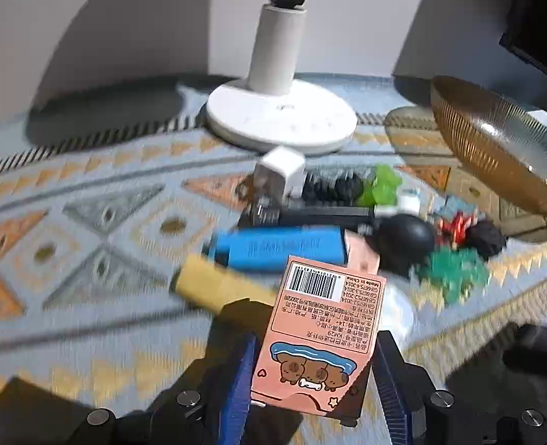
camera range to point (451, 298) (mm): 186
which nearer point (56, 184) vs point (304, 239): point (304, 239)
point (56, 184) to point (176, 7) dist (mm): 227
